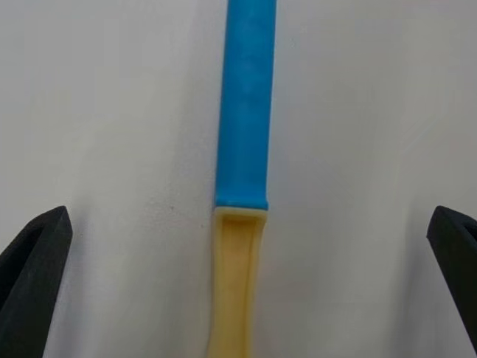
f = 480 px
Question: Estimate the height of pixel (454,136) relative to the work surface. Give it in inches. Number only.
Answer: 0.0

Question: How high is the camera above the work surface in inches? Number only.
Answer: 5.6

